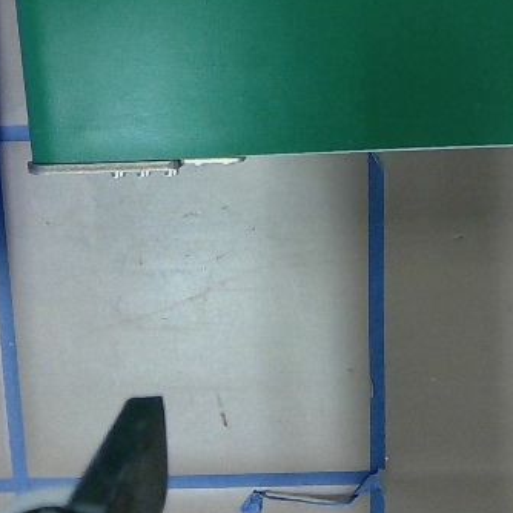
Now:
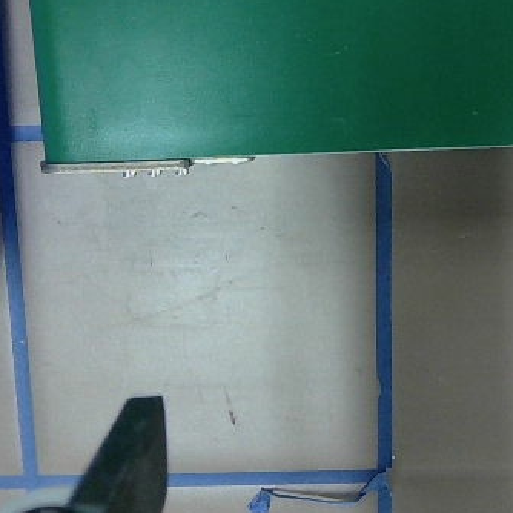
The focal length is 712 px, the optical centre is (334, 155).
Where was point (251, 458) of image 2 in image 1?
[242, 460]
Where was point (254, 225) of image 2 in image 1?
[245, 225]
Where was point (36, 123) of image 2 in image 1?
[23, 123]
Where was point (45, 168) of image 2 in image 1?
[32, 168]
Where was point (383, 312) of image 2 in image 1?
[375, 313]
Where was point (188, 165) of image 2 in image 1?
[177, 165]
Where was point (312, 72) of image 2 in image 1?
[303, 71]
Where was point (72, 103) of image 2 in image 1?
[60, 103]
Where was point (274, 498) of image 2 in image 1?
[266, 500]
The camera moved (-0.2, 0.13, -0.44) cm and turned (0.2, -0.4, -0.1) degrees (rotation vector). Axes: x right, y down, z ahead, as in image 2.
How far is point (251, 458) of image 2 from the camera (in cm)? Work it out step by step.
Match in image 1: (242, 460)
Lens distortion: small
With the camera's turn undone = (242, 460) rotated by (-0.2, 0.4, 0.1) degrees = (246, 463)
Parallax in x = 246 - 251 = -5 px, too small to triangulate
Depth ~ 47.8 cm
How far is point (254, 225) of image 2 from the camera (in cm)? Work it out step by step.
Match in image 1: (245, 225)
Lens distortion: small
With the camera's turn undone = (245, 225) rotated by (-0.2, 0.4, 0.1) degrees = (250, 227)
Parallax in x = 250 - 254 = -4 px, too small to triangulate
Depth ~ 45.5 cm
